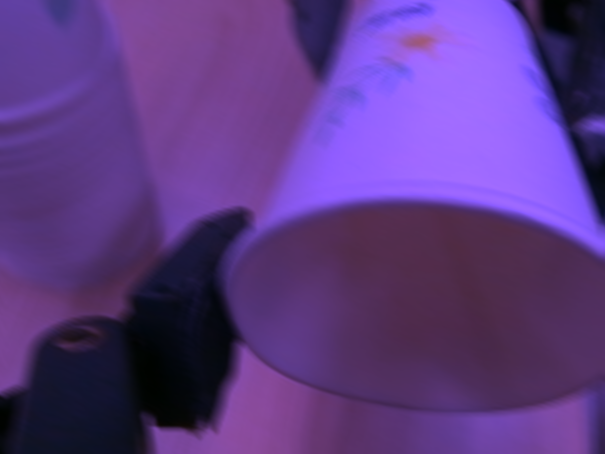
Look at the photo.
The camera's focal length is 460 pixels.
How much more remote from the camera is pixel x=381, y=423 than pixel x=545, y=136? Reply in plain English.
Around 12.9 cm deeper.

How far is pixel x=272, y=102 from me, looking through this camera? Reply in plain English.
Roughly 29.6 cm from the viewpoint.

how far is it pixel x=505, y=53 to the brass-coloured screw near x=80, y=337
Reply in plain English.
About 9.2 cm.

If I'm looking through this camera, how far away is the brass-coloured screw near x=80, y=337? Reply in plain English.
The brass-coloured screw near x=80, y=337 sits about 7.4 cm away.

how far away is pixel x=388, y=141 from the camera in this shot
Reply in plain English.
Its depth is about 6.6 cm.

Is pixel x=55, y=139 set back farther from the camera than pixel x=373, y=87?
Yes.

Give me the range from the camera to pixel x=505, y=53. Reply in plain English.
8.8 cm, roughly.

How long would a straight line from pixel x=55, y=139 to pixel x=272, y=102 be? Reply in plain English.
I'd say 16.6 cm.

